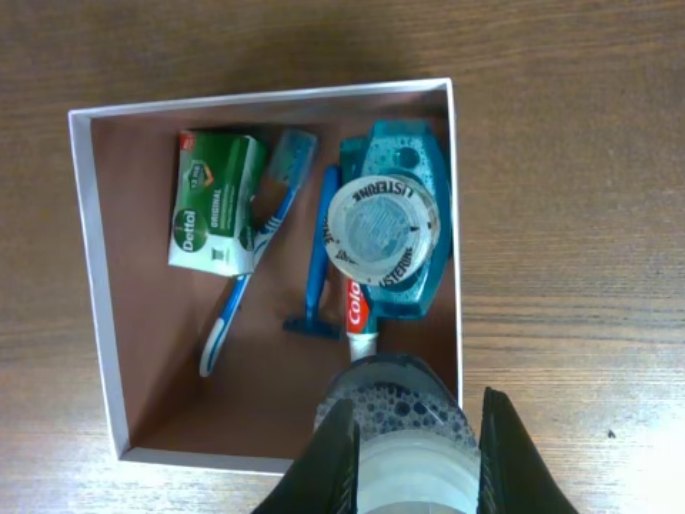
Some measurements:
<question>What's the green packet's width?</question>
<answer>4.7 centimetres</answer>
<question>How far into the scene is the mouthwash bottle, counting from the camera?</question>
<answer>12.9 centimetres</answer>
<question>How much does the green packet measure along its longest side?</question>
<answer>8.6 centimetres</answer>
